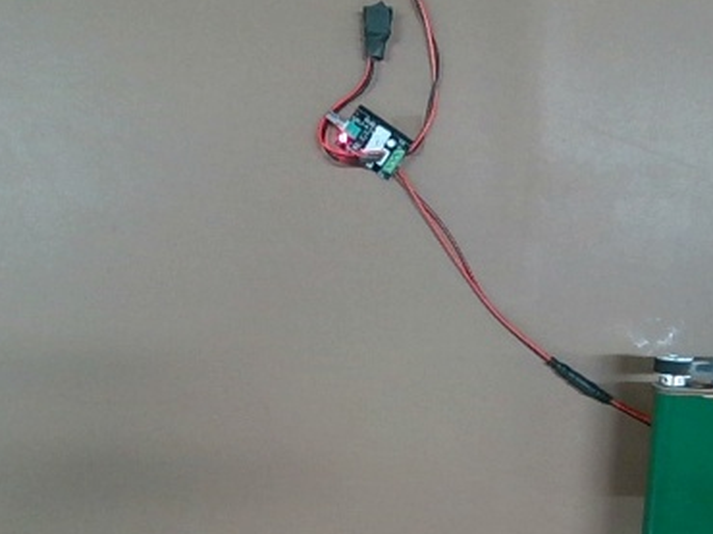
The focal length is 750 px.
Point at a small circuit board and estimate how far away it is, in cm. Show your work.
Position in the image: (374, 137)
Edge pixels: (347, 124), (402, 161)
Size in the image = √((402 − 347)² + (161 − 124)²) = 66 px
Actual size ≈ 4.8 cm
Distance from the camera = focal length × actual size ÷ size in the image = 750 × 4.8 ÷ 66 = 54.5 cm
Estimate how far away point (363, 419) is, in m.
0.60
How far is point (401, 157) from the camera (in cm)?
56.2
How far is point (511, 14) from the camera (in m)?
0.56
